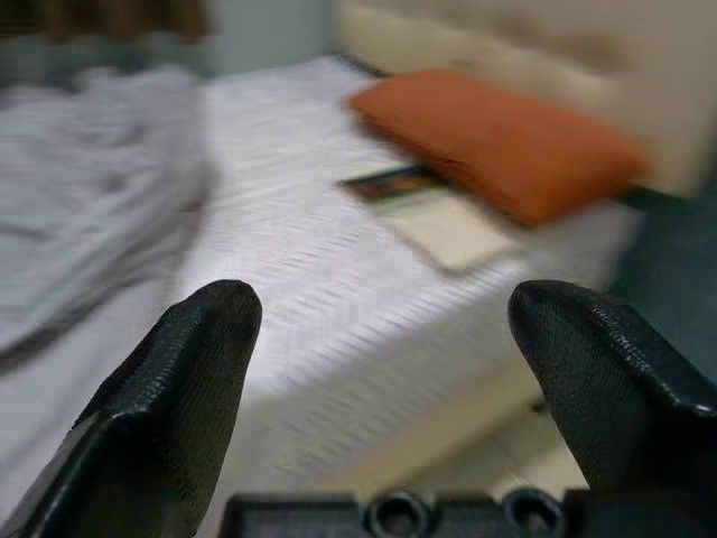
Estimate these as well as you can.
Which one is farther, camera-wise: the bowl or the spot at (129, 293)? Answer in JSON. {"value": null}
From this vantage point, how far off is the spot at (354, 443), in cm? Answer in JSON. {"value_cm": 56.0}
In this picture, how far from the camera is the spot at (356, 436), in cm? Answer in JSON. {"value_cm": 55.7}
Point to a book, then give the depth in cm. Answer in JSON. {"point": [431, 213], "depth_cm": 66.7}
